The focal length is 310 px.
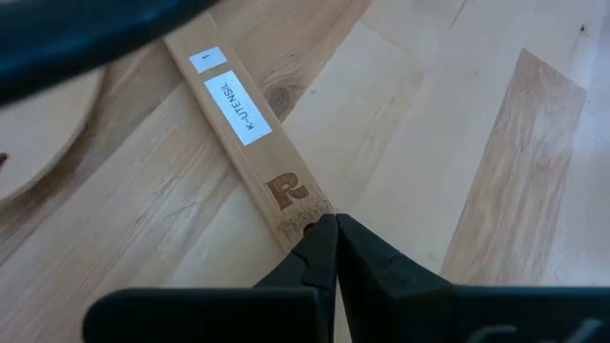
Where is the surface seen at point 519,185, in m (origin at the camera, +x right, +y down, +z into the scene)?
(0.102, 0.005, 0.147)

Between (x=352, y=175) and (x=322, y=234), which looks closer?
(x=322, y=234)

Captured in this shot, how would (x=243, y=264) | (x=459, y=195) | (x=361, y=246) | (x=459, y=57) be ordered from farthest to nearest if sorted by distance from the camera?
(x=459, y=57), (x=459, y=195), (x=243, y=264), (x=361, y=246)

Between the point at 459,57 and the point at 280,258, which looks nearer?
the point at 280,258

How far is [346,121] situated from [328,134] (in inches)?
0.43

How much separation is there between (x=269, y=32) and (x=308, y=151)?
5.9cm

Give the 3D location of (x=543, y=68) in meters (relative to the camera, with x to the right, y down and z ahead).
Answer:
(0.136, -0.061, 0.175)

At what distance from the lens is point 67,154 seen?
0.351 feet

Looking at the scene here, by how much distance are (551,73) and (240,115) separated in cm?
17.9

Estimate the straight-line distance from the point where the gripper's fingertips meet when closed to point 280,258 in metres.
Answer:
0.02

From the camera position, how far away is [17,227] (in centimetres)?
9.7

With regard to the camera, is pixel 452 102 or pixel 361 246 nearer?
pixel 361 246

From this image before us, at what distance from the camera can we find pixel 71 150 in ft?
0.35

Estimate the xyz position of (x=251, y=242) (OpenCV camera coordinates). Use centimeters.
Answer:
(-2.0, 2.5, 11.2)

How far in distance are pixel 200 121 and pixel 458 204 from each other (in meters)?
0.12

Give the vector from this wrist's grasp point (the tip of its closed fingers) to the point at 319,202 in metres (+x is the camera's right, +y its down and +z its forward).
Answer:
(-0.005, -0.009, 0.004)

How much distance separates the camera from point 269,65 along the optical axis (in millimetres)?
135

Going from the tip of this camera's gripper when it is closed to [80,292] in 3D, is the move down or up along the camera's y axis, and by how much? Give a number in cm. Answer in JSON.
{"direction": "down", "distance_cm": 1.8}

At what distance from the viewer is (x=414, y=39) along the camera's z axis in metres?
0.16

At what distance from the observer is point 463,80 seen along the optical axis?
0.519ft

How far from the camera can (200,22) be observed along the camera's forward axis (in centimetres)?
12.8

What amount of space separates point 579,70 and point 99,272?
0.26m

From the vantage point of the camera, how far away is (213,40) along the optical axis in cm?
12.6

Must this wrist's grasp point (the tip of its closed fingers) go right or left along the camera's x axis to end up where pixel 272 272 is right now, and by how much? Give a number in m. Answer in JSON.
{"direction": "left", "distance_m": 0.018}

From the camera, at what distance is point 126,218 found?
0.345 feet

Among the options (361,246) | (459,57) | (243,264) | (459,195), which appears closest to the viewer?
(361,246)

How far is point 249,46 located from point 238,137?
0.155 ft
